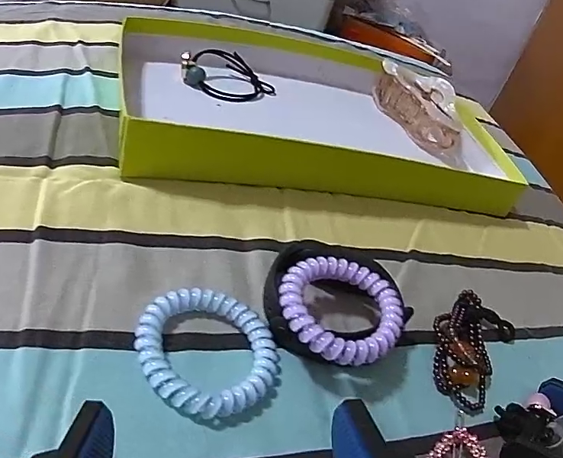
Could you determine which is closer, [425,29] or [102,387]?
[102,387]

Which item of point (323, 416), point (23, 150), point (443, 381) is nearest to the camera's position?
point (323, 416)

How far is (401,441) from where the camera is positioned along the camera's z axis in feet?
0.55

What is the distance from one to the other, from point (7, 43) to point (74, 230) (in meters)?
0.21

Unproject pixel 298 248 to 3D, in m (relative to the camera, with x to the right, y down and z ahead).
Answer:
(0.007, 0.008, 0.203)

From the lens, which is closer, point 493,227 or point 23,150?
point 23,150

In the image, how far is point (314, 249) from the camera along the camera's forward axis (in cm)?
20.6

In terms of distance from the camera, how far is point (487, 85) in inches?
57.80

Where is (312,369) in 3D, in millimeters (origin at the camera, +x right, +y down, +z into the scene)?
(13, 54, 178)

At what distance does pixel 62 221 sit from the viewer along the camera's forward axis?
0.19 meters

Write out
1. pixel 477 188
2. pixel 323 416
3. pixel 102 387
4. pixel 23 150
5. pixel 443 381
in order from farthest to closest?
pixel 477 188 > pixel 23 150 > pixel 443 381 > pixel 323 416 > pixel 102 387

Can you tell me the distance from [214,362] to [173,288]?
0.121 feet

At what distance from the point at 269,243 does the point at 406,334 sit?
0.254ft

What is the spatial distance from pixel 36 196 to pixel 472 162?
0.32m

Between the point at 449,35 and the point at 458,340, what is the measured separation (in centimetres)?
147.1

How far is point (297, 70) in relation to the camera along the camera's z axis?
1.192 ft

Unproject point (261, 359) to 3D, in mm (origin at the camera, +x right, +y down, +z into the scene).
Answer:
(-7, 48, 167)

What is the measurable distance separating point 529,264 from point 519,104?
3.868 feet

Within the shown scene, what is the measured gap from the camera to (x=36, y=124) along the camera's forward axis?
23.3 cm

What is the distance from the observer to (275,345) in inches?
6.89

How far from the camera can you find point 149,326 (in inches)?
6.33

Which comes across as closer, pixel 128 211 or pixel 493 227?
pixel 128 211

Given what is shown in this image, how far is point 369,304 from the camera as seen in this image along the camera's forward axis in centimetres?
21.5
